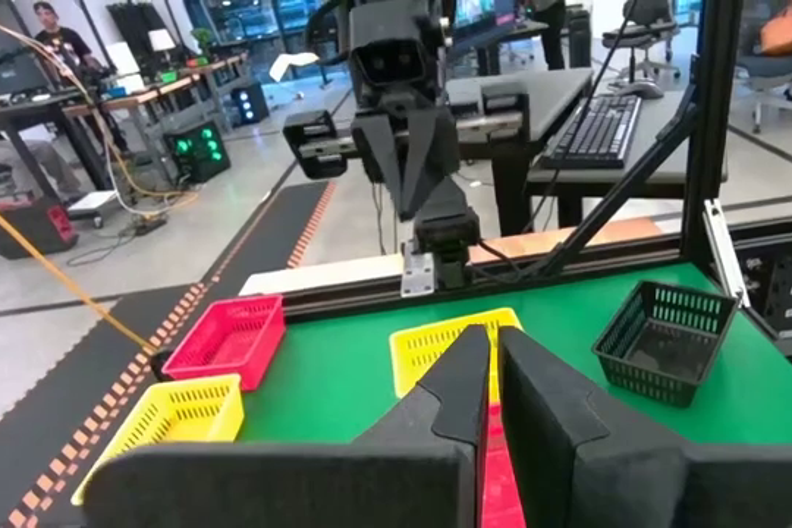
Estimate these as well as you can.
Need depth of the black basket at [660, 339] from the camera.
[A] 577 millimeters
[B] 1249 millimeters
A
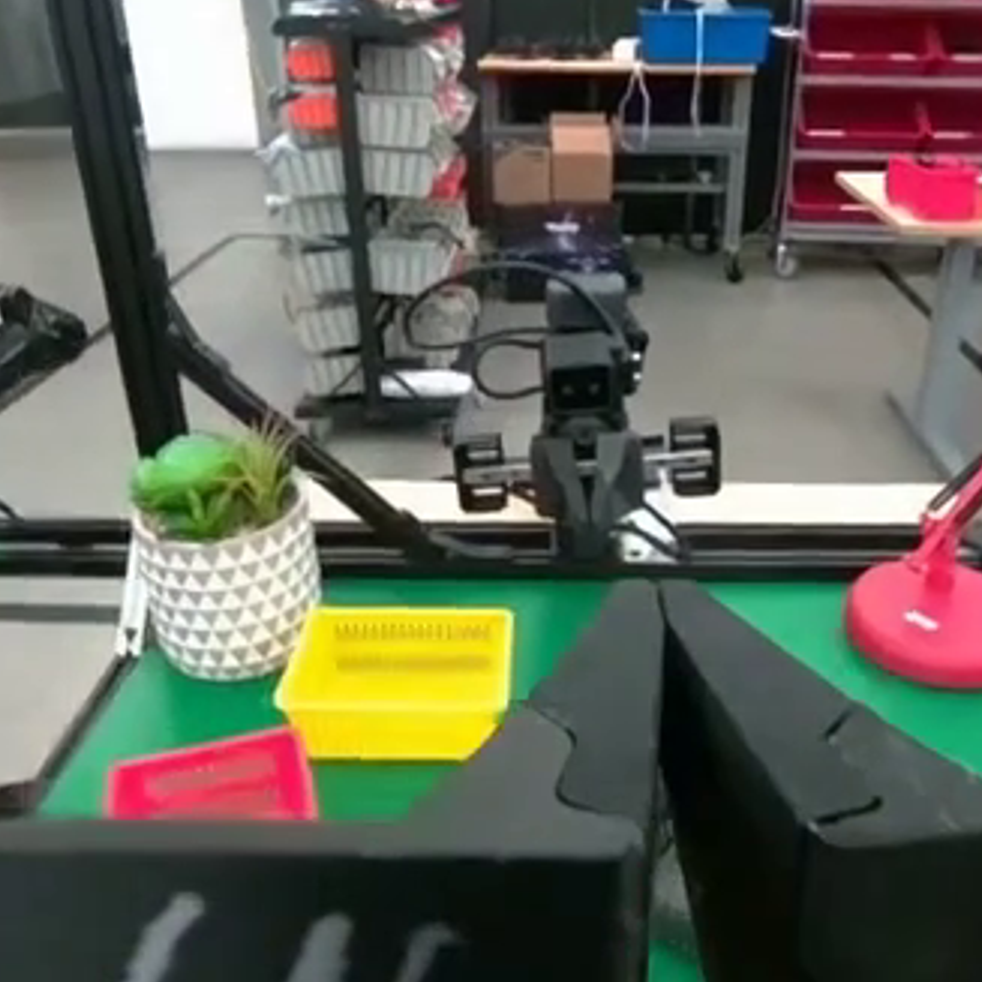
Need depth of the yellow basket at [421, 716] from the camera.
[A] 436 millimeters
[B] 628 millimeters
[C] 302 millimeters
B
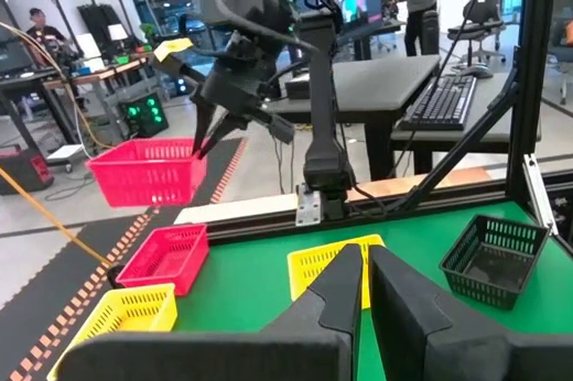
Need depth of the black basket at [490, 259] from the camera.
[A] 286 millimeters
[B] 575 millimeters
B
